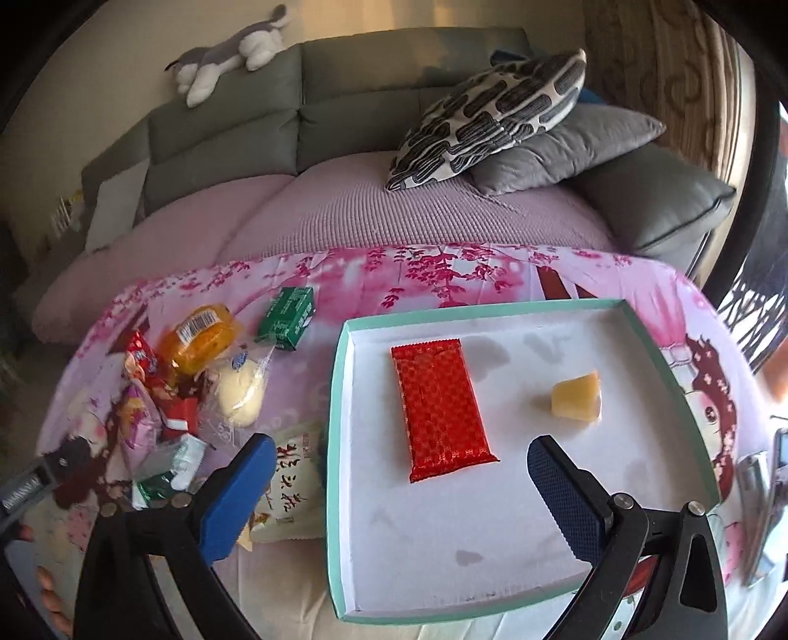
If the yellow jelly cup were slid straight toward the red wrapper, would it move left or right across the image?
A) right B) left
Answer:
B)
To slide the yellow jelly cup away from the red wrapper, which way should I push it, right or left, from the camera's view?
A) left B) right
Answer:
B)
